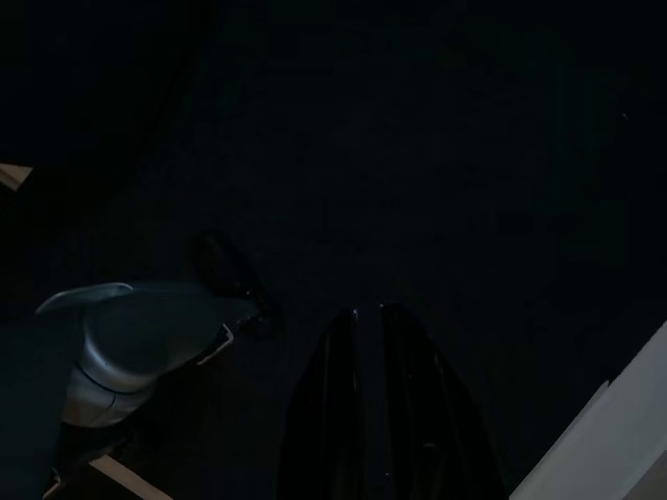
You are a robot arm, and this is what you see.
Please tell me the depth of point (583, 256) as seen from the camera.
a) 0.069m
b) 0.643m
c) 0.306m
d) 0.146m
=> b) 0.643m
Please tell me the depth of point (187, 194) as seen from the camera.
a) 0.683m
b) 1.386m
=> a) 0.683m
Please tell me the depth of point (216, 179) as seen from the camera.
a) 0.317m
b) 0.678m
=> b) 0.678m
Please tell me the depth of point (167, 154) as seen from the camera.
a) 2.409m
b) 0.683m
c) 1.283m
d) 4.522m
=> b) 0.683m
Please tell me the depth of point (124, 201) as seen from the camera.
a) 1.227m
b) 0.695m
c) 2.167m
=> b) 0.695m
